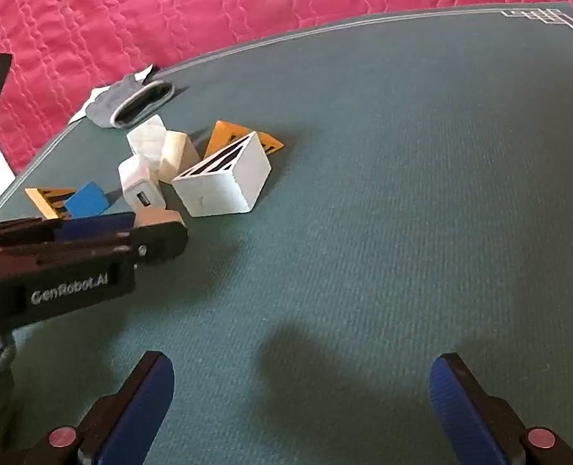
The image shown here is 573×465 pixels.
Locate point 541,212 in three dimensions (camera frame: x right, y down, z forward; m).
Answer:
(0.120, -0.011, 0.158)

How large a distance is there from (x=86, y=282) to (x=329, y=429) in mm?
104

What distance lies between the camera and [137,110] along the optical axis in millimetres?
429

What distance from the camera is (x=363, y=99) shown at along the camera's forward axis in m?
0.289

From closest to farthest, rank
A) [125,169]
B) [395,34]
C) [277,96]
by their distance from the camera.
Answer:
[125,169]
[277,96]
[395,34]

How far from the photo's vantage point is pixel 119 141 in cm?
40.2

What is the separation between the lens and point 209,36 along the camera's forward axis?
21.64 inches

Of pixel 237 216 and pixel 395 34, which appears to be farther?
pixel 395 34

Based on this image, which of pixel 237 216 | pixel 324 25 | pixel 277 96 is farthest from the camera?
pixel 324 25

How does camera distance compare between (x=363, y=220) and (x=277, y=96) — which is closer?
(x=363, y=220)

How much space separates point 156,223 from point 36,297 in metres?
0.112

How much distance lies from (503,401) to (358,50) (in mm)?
379

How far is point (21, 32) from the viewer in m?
0.587

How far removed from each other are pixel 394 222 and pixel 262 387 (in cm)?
9.8

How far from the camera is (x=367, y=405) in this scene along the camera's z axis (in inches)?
4.91

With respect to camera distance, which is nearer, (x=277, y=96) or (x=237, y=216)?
(x=237, y=216)

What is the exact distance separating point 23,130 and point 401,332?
943 mm

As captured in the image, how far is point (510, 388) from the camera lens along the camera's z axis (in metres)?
0.110

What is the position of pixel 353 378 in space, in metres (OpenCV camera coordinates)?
(0.024, 0.053, 0.134)

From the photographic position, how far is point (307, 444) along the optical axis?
12.1cm

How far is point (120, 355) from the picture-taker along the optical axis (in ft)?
0.582

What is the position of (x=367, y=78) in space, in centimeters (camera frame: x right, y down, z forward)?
(6.9, -13.3, 31.7)

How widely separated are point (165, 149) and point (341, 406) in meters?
0.232
